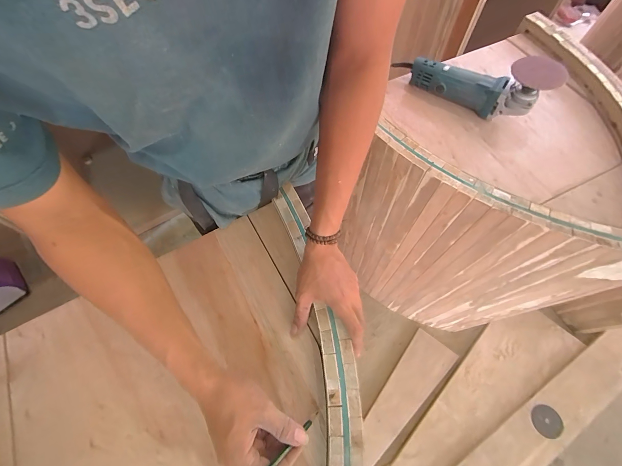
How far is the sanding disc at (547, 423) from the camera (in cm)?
101.1
